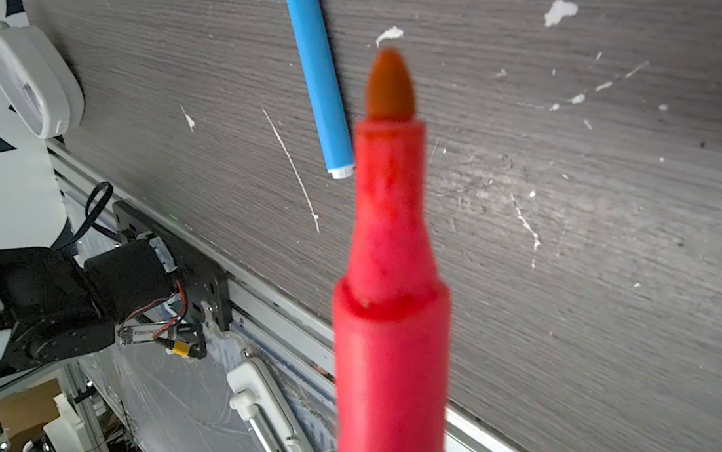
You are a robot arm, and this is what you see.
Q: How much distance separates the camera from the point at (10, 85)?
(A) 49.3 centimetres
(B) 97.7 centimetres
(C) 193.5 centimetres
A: A
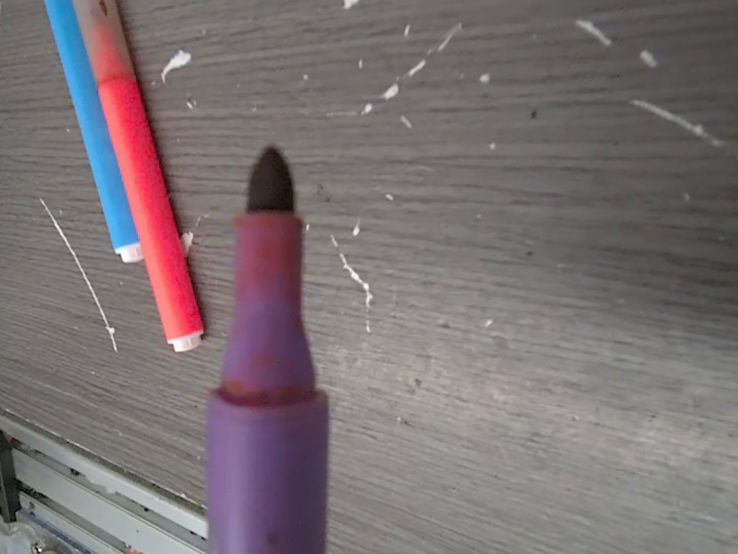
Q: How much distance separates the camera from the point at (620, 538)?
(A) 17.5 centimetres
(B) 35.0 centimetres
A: A
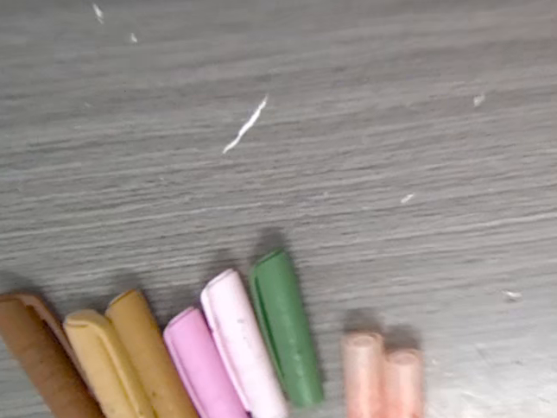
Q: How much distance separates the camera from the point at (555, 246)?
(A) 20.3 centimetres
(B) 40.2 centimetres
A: A
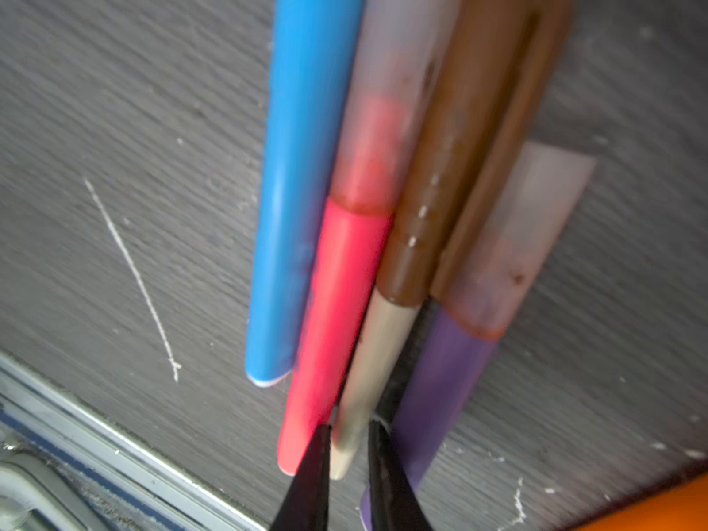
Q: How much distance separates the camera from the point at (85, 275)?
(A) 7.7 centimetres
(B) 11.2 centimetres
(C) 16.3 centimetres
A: B
